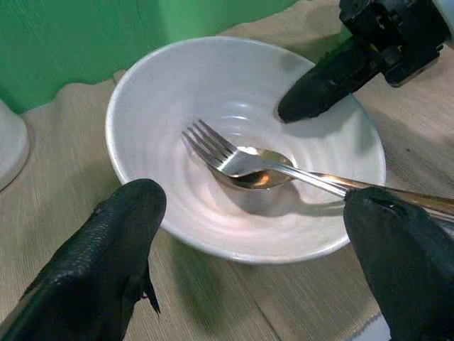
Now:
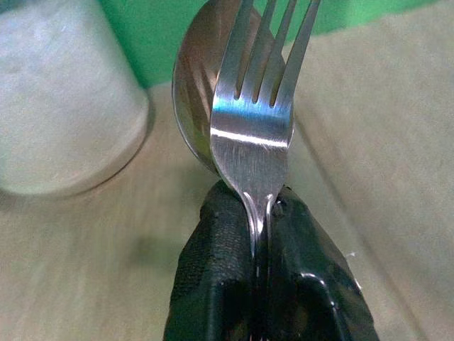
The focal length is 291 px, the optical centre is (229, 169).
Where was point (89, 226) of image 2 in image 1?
out of view
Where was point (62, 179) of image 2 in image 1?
out of view
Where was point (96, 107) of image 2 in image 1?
out of view
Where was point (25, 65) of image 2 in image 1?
out of view
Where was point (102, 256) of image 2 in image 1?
[14, 239]
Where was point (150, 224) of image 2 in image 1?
[48, 209]
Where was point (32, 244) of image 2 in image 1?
out of view
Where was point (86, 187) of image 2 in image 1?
out of view
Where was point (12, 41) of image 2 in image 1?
out of view
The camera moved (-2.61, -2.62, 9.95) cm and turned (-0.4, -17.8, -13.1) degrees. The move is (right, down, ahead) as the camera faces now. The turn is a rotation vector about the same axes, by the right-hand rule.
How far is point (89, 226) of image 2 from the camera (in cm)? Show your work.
Same point in image 1: out of view, so can't triangulate
Depth ≈ 17.1 cm
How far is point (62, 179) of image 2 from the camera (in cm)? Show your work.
Same point in image 1: out of view, so can't triangulate
Depth ≈ 16.1 cm
